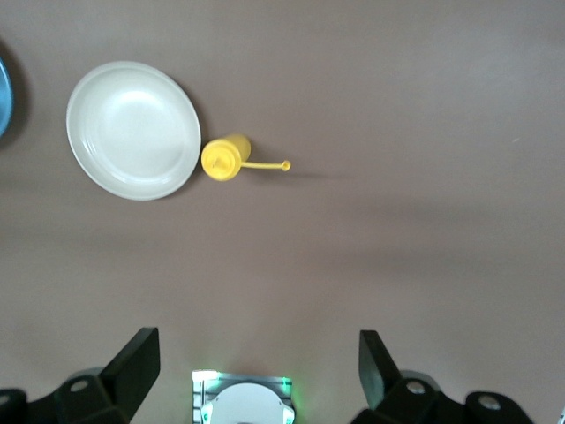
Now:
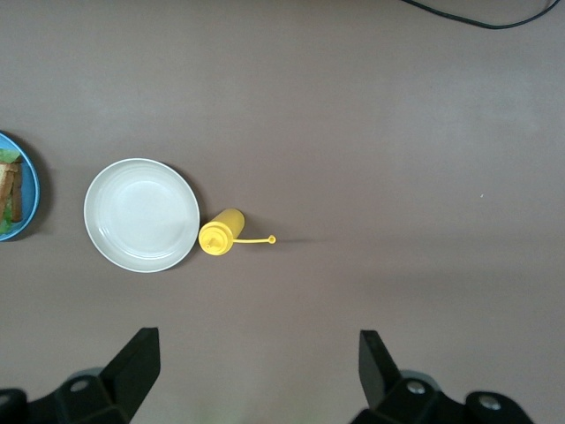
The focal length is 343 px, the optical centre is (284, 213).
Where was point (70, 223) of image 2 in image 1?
[50, 137]
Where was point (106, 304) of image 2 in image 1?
[92, 231]
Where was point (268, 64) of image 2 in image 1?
out of view
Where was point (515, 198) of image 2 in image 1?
[550, 145]
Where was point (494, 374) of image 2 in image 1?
[494, 328]
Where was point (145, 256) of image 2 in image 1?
[137, 181]
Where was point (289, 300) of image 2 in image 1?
[292, 240]
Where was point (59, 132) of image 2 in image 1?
[33, 23]
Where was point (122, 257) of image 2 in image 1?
[111, 180]
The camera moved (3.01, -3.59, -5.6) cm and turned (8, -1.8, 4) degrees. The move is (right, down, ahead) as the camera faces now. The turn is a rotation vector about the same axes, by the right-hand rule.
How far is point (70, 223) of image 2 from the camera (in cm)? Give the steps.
In image 1: (50, 137)
Lens distortion: small
With the camera's turn undone = (50, 137) rotated by (-8, 1.8, -4) degrees = (66, 202)
Shift in y = 202 - 223 = -21 px
Pixels from centre = 202 - 213 = -11 px
Depth = (focal length × move down - pixels from centre × move ahead) / shift = (343 × (-3.59) - (-11) × (-5.6)) / (-21) = (-1231.37 - 61.6) / (-21) = -1292.97 / (-21) = 61.6 cm
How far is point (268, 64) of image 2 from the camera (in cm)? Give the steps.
In image 1: out of view, so can't triangulate
Depth by eye ≈ 55.5 cm
